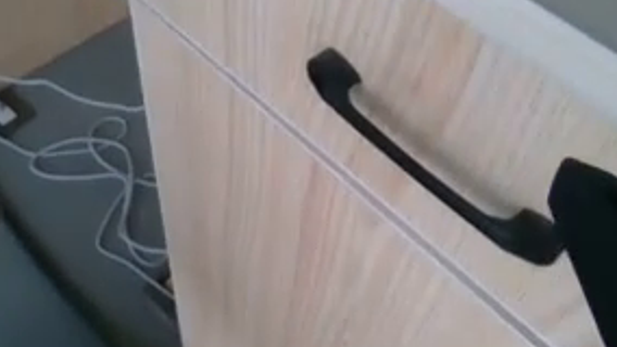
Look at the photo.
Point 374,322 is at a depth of 1.6 ft.
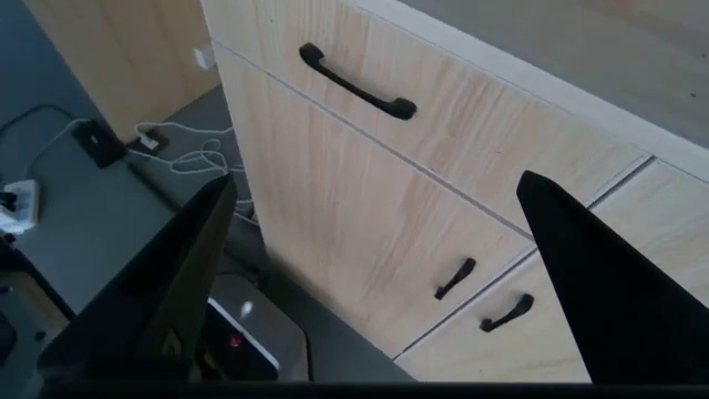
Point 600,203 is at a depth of 0.9 ft.
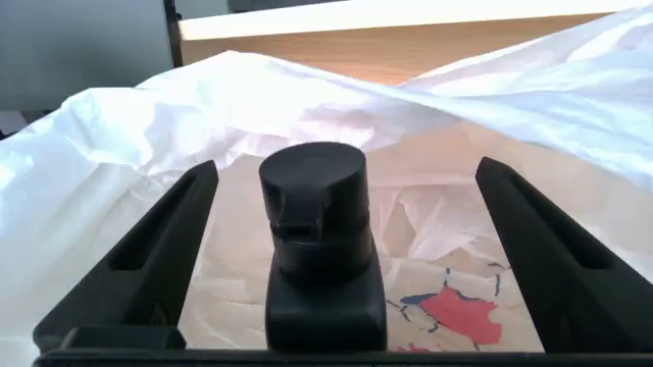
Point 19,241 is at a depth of 0.4 ft.
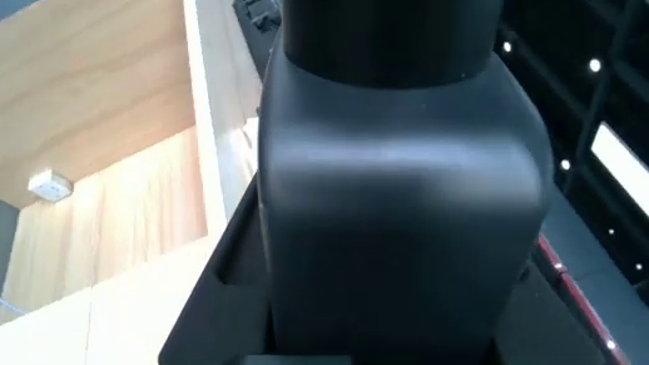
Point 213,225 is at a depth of 1.3 ft.
